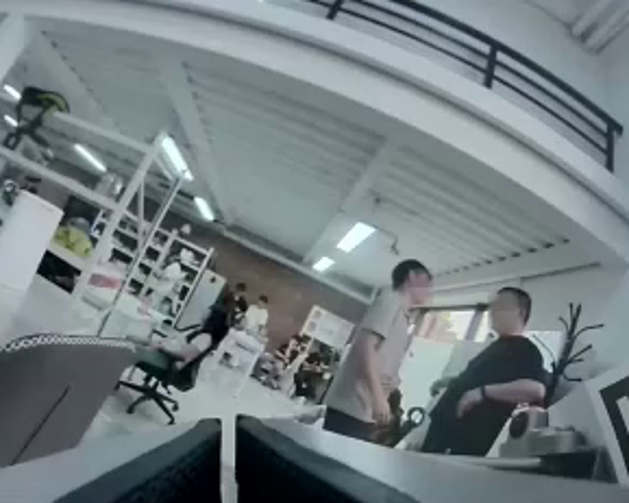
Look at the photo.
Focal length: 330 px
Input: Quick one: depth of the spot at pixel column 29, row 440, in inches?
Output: 14.3 in
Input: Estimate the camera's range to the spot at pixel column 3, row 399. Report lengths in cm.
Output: 28.2 cm
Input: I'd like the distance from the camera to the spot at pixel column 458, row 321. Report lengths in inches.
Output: 184.5 in
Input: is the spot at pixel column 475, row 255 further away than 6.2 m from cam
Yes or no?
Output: no
